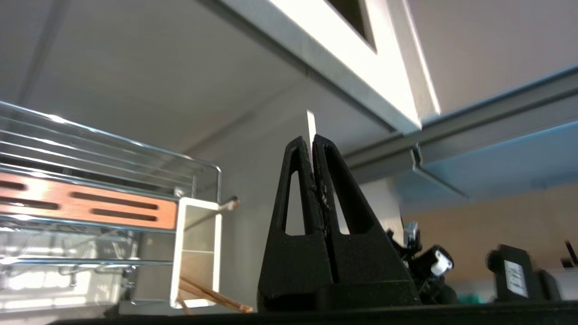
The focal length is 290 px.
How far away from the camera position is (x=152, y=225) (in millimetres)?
429
